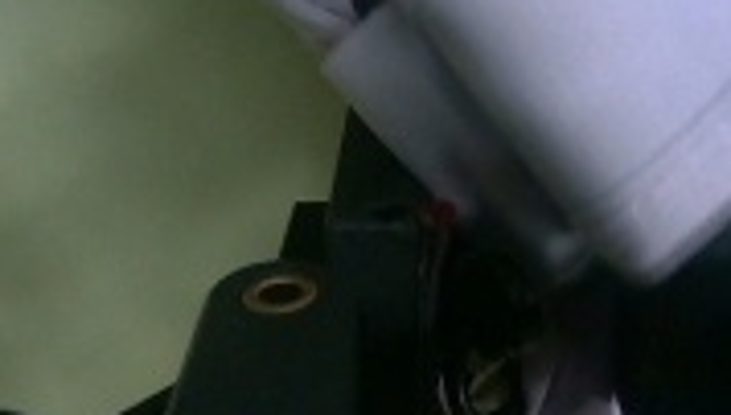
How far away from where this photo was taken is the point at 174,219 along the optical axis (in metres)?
0.145

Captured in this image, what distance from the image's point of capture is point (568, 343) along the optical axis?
87mm

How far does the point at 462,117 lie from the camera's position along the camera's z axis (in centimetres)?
8.2

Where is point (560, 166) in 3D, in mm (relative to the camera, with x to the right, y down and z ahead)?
(17, -4, 75)

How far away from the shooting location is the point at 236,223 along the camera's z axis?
14.8cm

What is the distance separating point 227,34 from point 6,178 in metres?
0.041

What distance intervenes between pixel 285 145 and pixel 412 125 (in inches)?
2.71

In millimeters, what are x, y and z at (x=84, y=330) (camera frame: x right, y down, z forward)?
(-43, 18, 142)

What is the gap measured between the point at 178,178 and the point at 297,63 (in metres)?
0.027

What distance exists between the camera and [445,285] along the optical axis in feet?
0.283

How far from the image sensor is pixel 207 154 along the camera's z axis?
0.146 metres

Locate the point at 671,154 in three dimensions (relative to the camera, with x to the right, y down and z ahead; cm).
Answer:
(2.6, -0.4, 7.3)

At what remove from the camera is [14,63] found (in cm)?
13.9

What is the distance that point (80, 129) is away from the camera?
14.1 cm

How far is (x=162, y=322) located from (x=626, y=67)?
0.095 metres

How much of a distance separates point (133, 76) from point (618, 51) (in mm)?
91

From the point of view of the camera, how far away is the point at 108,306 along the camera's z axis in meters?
0.143

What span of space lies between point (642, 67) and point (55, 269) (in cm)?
10.0
